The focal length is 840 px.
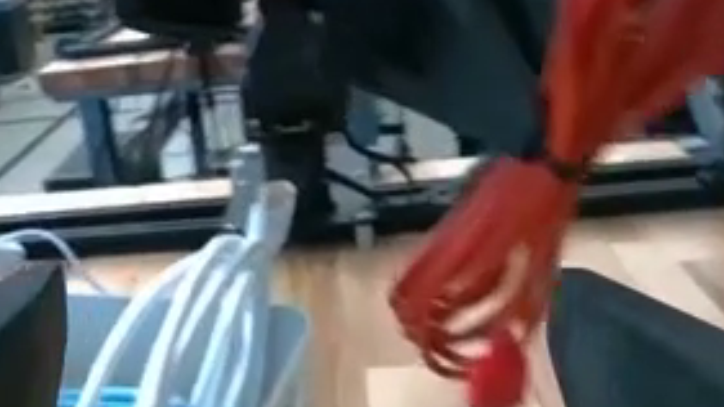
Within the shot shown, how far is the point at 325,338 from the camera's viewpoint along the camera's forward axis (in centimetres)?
55.3

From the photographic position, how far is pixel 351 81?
24.6 centimetres

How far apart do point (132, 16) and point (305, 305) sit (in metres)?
0.39

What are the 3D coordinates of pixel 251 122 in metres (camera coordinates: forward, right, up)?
(0.662, -0.090, 0.065)

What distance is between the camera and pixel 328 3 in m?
0.24

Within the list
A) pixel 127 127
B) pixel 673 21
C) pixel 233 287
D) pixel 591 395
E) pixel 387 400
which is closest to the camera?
pixel 591 395

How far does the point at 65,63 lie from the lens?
171.5 centimetres

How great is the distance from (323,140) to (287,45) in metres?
0.10

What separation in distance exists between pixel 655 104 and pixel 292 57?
47.7 cm

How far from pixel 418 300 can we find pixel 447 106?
5.5 cm

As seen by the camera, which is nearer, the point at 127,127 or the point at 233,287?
the point at 233,287

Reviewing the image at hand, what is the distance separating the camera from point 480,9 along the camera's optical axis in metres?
0.21

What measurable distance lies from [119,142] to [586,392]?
1.78m

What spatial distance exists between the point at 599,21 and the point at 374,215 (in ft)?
1.77

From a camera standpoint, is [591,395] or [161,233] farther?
[161,233]

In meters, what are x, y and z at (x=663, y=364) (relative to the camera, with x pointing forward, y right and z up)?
(0.089, 0.029, -0.016)

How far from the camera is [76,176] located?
6.871 ft

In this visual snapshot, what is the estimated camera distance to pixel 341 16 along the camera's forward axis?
0.24 meters

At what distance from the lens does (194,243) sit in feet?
2.33

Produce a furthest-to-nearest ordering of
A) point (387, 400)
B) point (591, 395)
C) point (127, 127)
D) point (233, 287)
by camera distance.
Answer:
point (127, 127)
point (387, 400)
point (233, 287)
point (591, 395)

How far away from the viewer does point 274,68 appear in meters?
0.63

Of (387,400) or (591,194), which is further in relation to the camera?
(591,194)

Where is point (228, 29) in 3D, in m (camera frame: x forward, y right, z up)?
(0.247, -0.041, 0.052)
